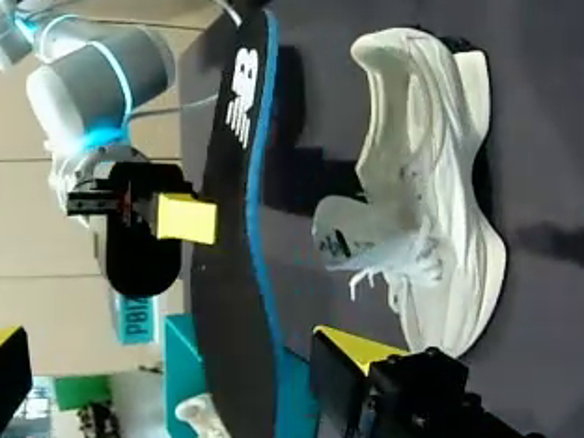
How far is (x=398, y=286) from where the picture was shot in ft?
1.088

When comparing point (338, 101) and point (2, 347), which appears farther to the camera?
point (338, 101)

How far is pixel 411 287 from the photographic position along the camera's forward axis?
1.076 ft

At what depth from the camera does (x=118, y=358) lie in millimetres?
2409

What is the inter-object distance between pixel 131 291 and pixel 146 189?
9.2cm

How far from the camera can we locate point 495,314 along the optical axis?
1.065ft

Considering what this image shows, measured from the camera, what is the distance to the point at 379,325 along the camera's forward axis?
1.499 feet

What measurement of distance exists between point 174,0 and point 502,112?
2.276m

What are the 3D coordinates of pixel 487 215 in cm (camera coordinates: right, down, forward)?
(18.4, 0.1, 33.3)

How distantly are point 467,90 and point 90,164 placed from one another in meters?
0.355

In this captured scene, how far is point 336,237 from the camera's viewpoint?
0.292 metres

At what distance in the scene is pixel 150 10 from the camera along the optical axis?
196.3 centimetres

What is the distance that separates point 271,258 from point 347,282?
19.7cm

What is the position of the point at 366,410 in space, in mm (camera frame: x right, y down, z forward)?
(19, 41, 78)

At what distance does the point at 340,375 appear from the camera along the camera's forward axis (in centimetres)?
9.0

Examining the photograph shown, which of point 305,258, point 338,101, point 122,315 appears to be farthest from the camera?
point 122,315

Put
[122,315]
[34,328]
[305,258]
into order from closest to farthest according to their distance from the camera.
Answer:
[305,258], [122,315], [34,328]

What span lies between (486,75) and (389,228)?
0.163m

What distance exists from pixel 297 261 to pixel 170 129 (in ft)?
5.812

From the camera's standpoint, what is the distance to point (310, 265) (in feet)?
1.892

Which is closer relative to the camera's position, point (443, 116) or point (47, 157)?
point (443, 116)

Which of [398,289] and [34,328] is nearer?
[398,289]

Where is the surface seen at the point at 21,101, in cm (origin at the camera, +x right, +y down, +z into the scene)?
(-142.4, -63.4, 168.1)
